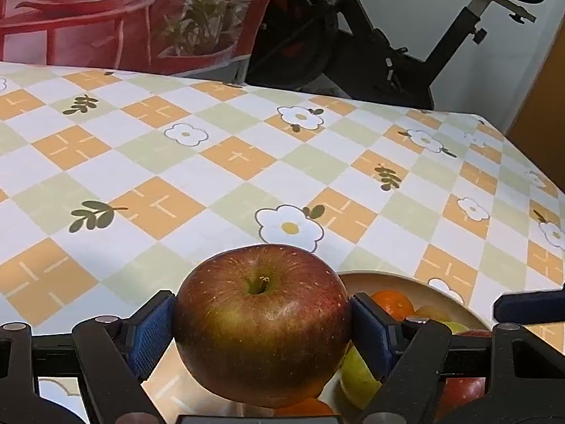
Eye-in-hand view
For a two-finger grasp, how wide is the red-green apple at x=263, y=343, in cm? Probably around 6.0cm.
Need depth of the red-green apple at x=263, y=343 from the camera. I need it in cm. Its depth is about 12.2cm.
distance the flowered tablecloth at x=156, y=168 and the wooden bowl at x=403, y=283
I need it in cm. approx 22.4cm
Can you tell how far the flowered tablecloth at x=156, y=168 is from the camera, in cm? I'd estimate 35.8cm.
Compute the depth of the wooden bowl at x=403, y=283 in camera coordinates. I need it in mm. It's roughly 281mm from the lens.
